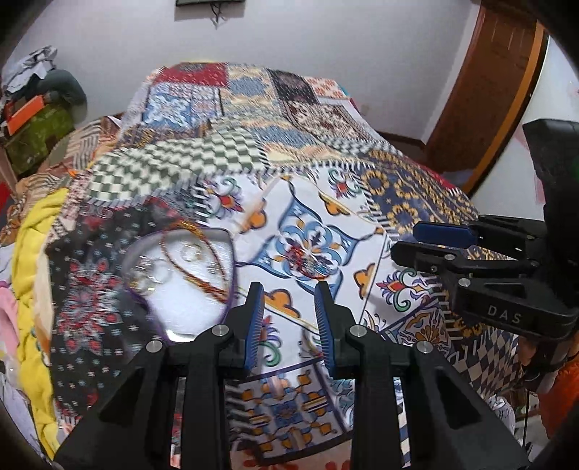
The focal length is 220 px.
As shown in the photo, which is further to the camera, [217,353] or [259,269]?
[259,269]

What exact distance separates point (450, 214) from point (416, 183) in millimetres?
65

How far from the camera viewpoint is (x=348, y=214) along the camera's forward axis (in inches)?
9.98

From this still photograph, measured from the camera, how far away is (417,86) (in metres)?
1.411

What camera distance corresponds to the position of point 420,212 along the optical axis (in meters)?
0.237

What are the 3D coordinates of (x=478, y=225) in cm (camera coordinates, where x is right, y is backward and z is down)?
(15.0, -13.0, -0.6)

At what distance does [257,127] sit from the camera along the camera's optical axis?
0.377m

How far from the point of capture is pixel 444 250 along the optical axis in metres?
0.120

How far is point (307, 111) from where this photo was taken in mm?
591

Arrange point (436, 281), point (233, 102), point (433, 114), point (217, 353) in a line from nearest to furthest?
point (217, 353), point (436, 281), point (233, 102), point (433, 114)

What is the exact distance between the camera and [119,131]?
15.93 inches

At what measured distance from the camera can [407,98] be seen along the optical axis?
1.520 metres

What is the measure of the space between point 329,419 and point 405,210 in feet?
0.771

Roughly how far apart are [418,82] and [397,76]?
10.23 inches

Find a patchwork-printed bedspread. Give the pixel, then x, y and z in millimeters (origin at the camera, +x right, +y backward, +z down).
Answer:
[308, 174], at (21, -256, -70)

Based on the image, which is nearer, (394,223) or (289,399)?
(289,399)

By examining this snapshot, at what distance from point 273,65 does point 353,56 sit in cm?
58.7

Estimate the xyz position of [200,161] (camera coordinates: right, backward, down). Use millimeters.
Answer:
(-107, -240, -85)

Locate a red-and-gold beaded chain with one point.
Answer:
[195, 275]
